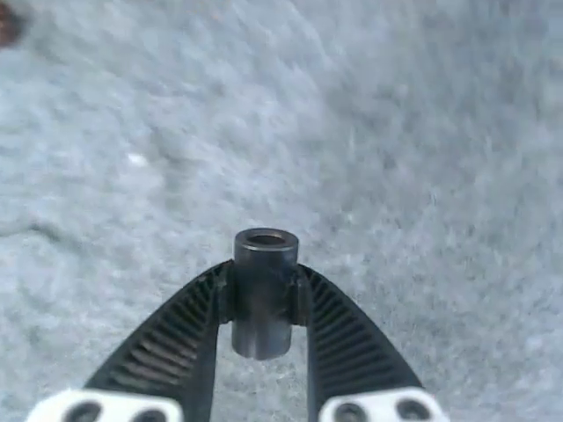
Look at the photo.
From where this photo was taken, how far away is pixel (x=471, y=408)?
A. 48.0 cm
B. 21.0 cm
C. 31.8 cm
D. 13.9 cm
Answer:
B
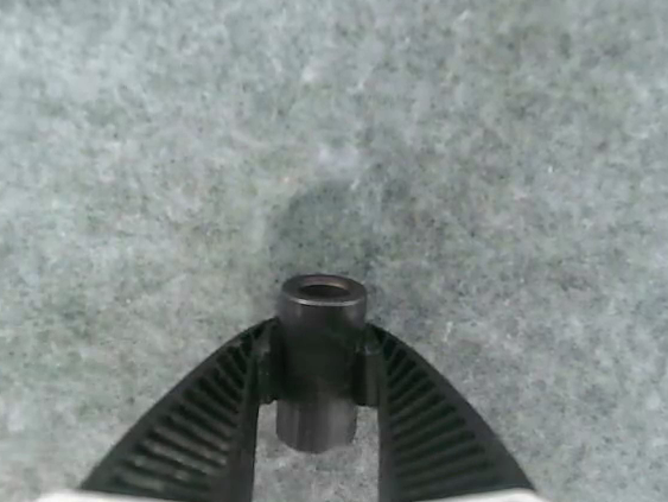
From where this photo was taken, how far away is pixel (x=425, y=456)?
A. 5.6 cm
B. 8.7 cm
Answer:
B
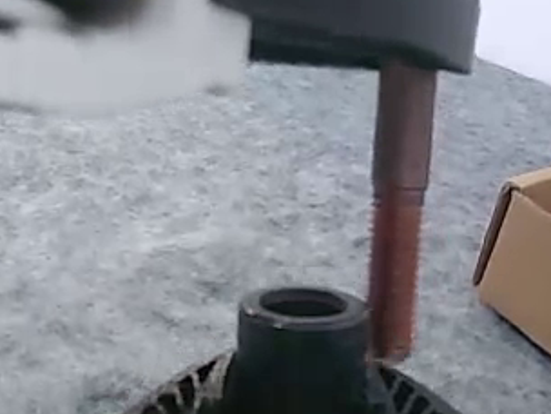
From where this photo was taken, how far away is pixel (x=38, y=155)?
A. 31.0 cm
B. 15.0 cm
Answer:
A
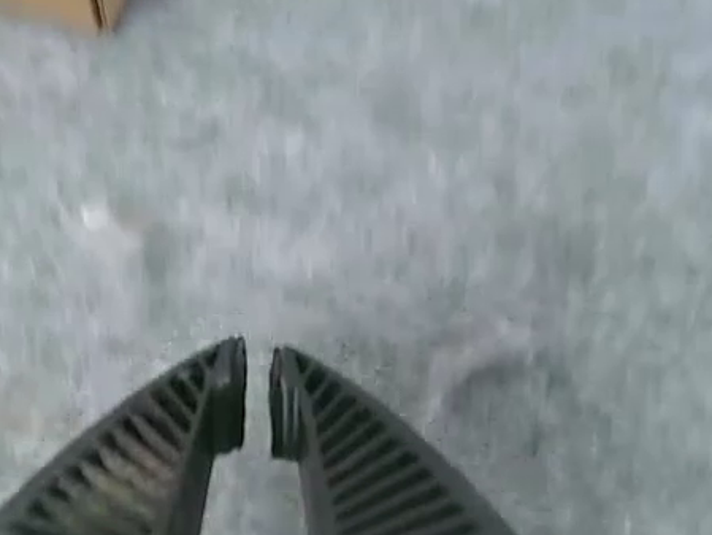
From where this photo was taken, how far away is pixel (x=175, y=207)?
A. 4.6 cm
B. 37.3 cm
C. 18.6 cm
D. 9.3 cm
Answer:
C
